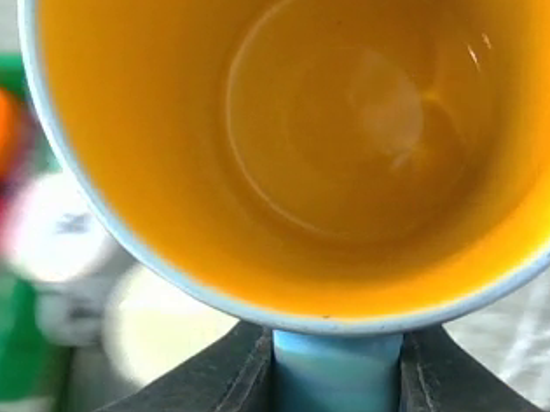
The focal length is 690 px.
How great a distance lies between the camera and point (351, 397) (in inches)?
4.30

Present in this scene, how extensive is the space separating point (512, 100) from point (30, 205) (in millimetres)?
337

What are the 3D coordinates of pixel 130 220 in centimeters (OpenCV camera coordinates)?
(-1.9, 0.2, 9.5)

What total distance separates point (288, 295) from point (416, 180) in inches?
2.74

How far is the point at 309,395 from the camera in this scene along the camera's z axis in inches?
4.31

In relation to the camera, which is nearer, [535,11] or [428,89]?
[535,11]

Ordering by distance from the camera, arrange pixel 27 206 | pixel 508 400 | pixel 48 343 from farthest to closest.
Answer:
pixel 48 343 → pixel 27 206 → pixel 508 400

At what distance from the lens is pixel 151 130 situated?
4.73 inches

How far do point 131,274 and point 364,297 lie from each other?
324 mm

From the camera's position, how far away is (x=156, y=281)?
372mm

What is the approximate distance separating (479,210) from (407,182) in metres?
0.030

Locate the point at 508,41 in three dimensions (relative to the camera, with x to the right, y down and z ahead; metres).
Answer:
(0.045, -0.032, 0.129)

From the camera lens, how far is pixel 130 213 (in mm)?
96

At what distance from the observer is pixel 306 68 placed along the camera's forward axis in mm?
158

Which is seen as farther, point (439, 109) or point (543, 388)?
point (543, 388)

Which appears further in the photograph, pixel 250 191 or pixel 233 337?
pixel 250 191

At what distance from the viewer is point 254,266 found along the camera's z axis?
0.112m

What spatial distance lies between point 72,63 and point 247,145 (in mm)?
64

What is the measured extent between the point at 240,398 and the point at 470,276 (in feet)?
0.115

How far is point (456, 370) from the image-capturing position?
0.091m

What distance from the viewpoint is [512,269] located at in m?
0.084

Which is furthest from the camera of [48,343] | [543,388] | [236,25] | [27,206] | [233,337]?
[48,343]

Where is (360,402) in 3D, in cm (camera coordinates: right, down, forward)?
(1.4, 3.2, 11.0)
